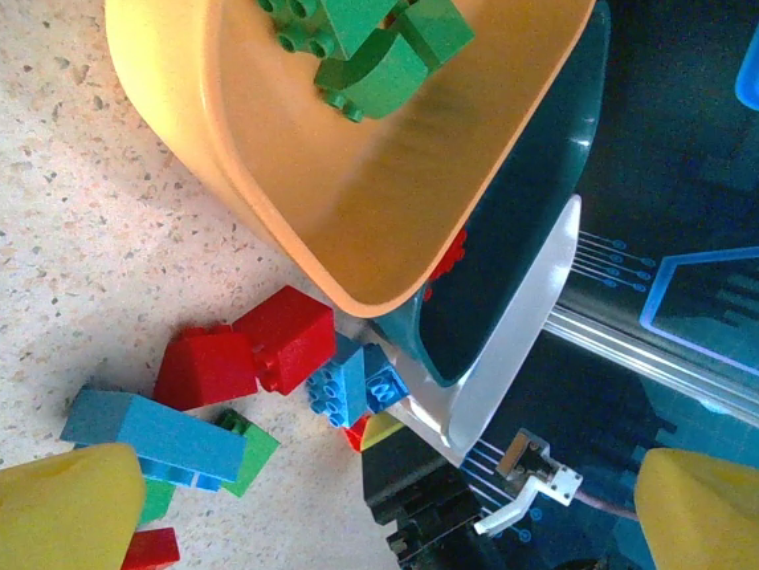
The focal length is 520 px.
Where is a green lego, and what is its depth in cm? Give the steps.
Location: (372, 84)
Opposite edges: (329, 103), (414, 51)
Span in the image = √((414 − 329)² + (103 − 51)²) = 100 px
True span ≈ 4.1 cm
Depth = focal length × true span / span in the image = 520 × 4.1 / 100 = 21.3 cm
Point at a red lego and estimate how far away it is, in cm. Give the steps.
Location: (208, 369)
Opposite edges: (157, 376), (251, 354)
Span in the image = √((251 − 157)² + (376 − 354)²) = 97 px
True span ≈ 4.0 cm
Depth = focal length × true span / span in the image = 520 × 4.0 / 97 = 21.4 cm
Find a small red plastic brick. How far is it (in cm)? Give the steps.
Location: (290, 333)
Opposite edges: (263, 301), (313, 370)
Span in the image = √((313 − 263)² + (370 − 301)²) = 85 px
True span ≈ 4.3 cm
Depth = focal length × true span / span in the image = 520 × 4.3 / 85 = 26.3 cm
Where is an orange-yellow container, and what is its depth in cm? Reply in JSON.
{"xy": [367, 200], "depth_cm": 25.7}
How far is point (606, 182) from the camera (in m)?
0.566
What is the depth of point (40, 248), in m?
0.160
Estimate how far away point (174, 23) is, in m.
0.112
